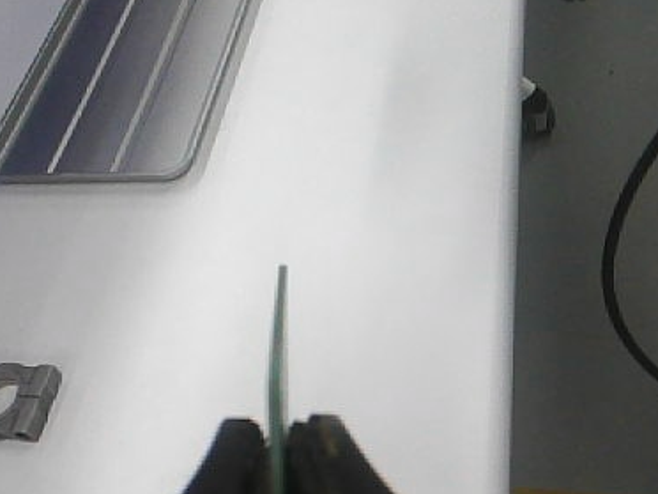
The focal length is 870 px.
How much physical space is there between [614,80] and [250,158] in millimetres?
1160

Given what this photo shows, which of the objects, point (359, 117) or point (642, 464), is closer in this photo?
point (359, 117)

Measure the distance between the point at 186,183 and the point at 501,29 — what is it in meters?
0.213

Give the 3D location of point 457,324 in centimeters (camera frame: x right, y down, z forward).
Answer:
(6.0, 3.7, 41.3)

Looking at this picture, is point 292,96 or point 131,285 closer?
point 131,285

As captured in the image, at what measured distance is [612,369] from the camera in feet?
3.892

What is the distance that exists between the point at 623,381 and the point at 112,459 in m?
0.919

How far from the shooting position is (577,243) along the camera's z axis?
4.341ft

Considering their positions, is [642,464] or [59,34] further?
[642,464]

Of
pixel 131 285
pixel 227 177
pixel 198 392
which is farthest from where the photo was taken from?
pixel 227 177

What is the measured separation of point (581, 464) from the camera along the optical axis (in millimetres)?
1105

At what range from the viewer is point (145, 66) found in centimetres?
58.3

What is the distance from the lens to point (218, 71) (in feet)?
1.831

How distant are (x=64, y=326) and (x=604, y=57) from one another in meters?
1.315

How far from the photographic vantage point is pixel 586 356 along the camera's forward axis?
47.35 inches

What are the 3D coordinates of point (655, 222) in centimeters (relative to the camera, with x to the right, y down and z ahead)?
(48.5, -3.6, 134.4)

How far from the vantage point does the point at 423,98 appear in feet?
1.700

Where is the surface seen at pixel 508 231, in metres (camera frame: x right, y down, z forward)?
(0.091, -0.008, 0.449)

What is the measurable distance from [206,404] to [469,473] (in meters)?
0.126

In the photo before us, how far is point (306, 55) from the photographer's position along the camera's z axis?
0.563 meters

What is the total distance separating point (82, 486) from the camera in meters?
0.391

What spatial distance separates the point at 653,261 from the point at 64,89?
972mm

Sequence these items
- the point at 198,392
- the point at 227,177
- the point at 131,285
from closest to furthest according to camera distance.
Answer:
1. the point at 198,392
2. the point at 131,285
3. the point at 227,177
